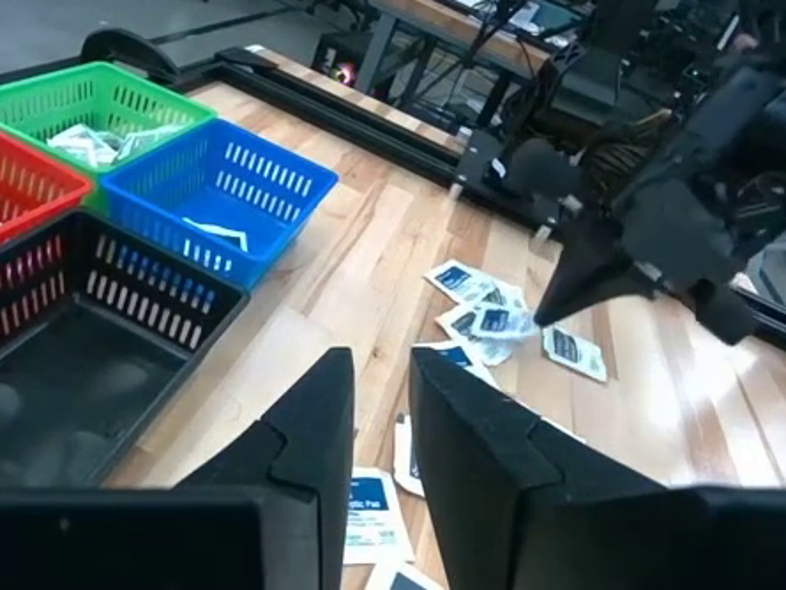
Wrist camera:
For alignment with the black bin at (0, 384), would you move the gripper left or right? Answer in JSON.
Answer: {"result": "left"}
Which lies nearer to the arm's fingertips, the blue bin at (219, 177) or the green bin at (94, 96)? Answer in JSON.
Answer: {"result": "blue bin"}
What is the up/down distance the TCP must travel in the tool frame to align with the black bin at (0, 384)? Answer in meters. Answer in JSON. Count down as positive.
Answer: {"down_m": 0.085}
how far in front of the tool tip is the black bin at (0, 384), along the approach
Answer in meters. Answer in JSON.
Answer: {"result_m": 0.140}
